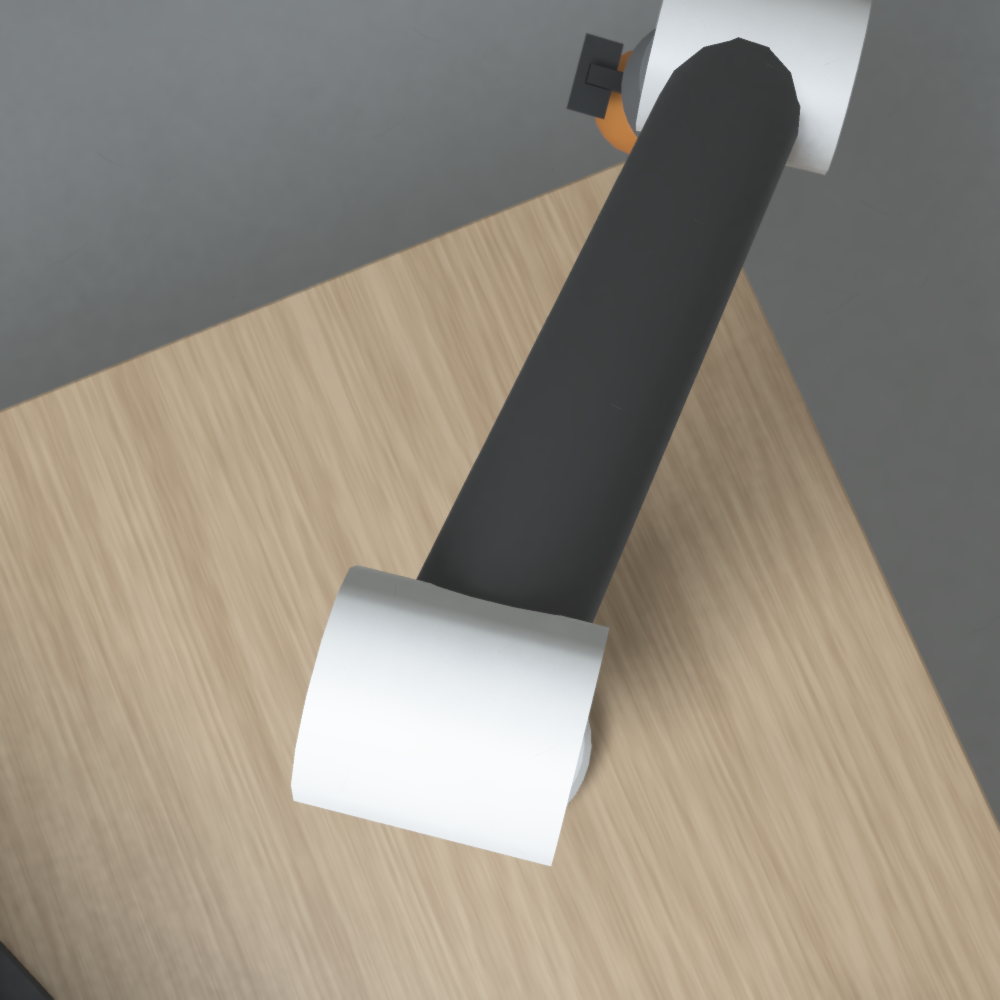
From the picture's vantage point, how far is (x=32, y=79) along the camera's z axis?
2.232 metres

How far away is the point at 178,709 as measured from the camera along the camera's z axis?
1257 mm

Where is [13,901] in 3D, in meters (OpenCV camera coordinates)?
(-0.279, 0.230, 1.236)

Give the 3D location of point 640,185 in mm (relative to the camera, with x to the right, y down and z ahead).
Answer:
(57, -127, 870)

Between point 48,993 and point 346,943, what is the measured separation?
17.0cm

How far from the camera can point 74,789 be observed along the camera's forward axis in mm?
1248

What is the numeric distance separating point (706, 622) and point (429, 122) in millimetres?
1077

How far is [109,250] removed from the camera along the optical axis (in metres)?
2.194

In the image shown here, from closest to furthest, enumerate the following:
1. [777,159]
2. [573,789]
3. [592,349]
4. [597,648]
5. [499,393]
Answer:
1. [597,648]
2. [592,349]
3. [777,159]
4. [573,789]
5. [499,393]

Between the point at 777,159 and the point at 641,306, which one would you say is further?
the point at 777,159

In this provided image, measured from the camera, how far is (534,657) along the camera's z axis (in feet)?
2.272

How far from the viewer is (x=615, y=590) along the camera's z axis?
126.9 cm

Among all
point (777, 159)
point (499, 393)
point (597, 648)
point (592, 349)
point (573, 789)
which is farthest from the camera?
point (499, 393)

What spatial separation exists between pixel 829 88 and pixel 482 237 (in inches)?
16.14

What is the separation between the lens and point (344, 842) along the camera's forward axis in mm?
1241

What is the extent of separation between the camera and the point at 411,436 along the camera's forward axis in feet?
4.227

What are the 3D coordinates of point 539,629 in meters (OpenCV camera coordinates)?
(0.013, 0.042, 0.704)

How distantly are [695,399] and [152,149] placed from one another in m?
1.081

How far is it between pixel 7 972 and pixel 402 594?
614 millimetres

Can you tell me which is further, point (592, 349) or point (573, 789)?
point (573, 789)

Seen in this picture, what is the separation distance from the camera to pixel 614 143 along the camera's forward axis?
119.0cm

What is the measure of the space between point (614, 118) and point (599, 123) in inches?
0.61
